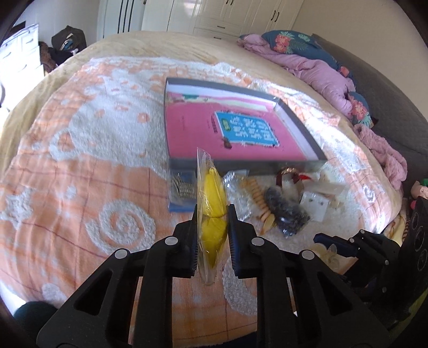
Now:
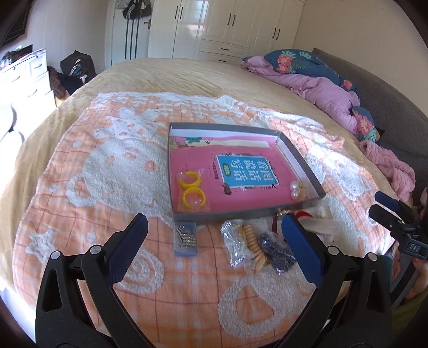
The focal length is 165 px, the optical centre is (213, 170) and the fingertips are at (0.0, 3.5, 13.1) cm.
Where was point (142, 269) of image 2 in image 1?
[129, 228]
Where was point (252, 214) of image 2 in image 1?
[254, 168]
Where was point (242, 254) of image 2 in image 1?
[249, 209]
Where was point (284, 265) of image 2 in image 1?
[293, 226]
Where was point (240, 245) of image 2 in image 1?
[245, 200]
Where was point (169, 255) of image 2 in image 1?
[162, 211]
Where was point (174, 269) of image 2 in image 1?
[168, 228]
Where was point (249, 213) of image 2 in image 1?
[252, 166]
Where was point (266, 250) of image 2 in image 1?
[274, 207]
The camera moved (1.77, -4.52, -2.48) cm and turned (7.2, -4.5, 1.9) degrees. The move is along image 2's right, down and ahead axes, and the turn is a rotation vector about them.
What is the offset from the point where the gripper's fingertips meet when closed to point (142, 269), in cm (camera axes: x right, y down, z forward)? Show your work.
In image 1: (129, 228)
Lens distortion: too large to triangulate
Depth ≈ 16.7 cm
Right of the camera ≈ -9.0 cm
Down from the camera ≈ 12.4 cm
Offset = (right, down, depth) − fingertips = (-9.0, 12.4, 16.7) − (0.0, 3.5, 13.1) = (-9.0, 8.9, 3.6) cm
Is that point where the fingertips would close? no
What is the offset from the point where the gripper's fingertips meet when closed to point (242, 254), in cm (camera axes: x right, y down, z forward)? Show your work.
In image 1: (249, 209)
Lens distortion: too large to triangulate
Depth ≈ 19.6 cm
Right of the camera ≈ 3.8 cm
Down from the camera ≈ 11.0 cm
Offset = (right, down, depth) − fingertips = (3.8, 11.0, 19.6) − (0.0, 3.5, 13.1) = (3.8, 7.5, 6.5) cm
Is that point where the fingertips would close? no
